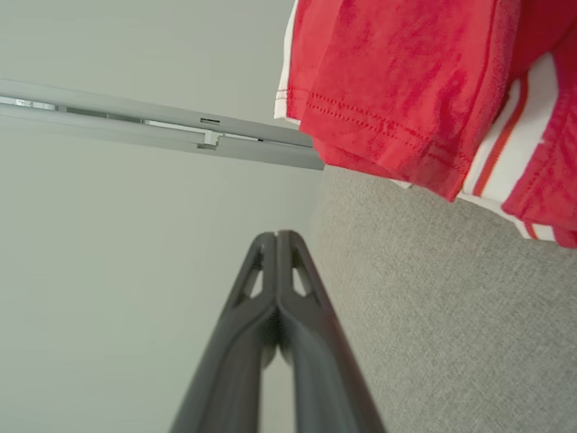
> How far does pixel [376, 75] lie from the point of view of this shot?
0.147 m.
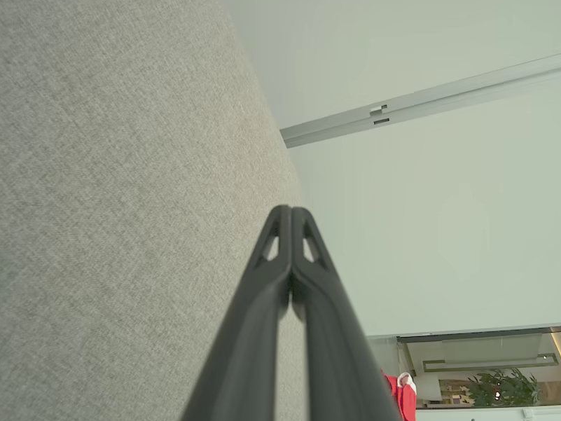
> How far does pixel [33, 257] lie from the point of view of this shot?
0.121 m.
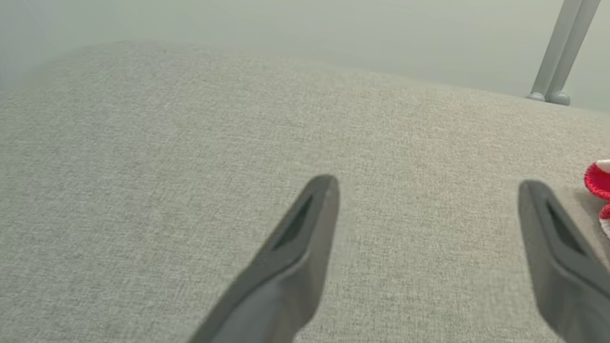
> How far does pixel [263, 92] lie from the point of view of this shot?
0.404 m.
